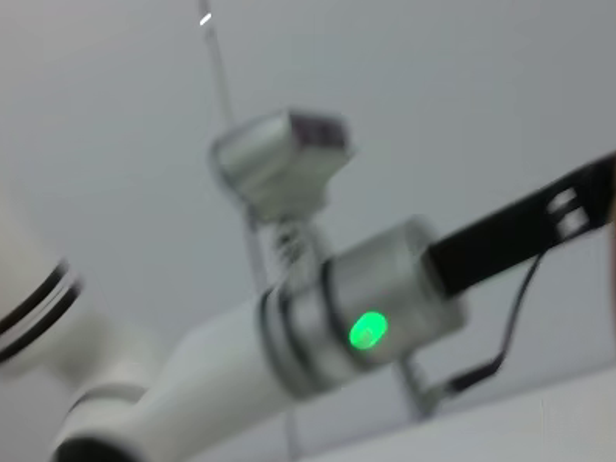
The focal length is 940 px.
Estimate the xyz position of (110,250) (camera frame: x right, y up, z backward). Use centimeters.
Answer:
(-16.8, -1.6, -81.5)

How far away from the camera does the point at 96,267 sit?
815 mm

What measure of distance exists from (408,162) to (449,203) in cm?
5.3

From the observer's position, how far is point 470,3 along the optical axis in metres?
0.829

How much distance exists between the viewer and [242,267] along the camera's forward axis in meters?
0.826

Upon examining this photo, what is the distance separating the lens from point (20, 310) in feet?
1.716

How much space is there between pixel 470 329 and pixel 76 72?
413mm

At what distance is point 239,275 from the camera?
2.709ft

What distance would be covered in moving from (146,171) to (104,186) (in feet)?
0.123

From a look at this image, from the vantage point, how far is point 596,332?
0.867 metres

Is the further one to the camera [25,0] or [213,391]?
[25,0]

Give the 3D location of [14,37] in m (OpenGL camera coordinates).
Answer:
(-0.246, 0.163, -0.800)

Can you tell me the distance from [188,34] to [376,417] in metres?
0.374

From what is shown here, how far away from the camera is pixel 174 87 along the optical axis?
814 mm

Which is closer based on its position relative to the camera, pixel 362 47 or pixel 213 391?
pixel 213 391

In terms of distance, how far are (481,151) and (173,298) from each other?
304mm

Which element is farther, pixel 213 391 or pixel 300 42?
pixel 300 42

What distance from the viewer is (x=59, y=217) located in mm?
810

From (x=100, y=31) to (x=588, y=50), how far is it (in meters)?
0.434

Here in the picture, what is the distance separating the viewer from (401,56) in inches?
32.62

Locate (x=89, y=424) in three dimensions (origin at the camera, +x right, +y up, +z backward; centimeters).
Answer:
(-11.8, -10.5, -52.5)
